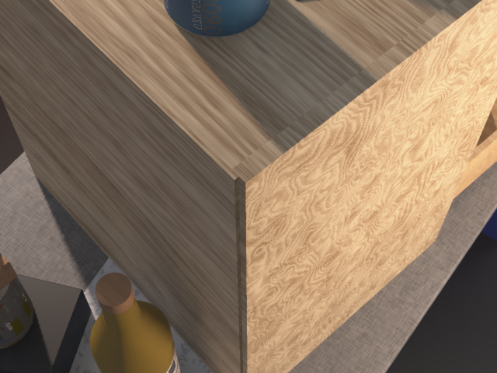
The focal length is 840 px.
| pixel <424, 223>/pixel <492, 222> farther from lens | pixel <492, 222> |
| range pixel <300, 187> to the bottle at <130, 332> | 24.1 cm |
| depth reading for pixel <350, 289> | 90.1 cm |
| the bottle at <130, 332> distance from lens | 73.3 cm |
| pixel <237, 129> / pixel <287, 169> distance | 4.3 cm |
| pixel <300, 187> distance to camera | 58.1 cm |
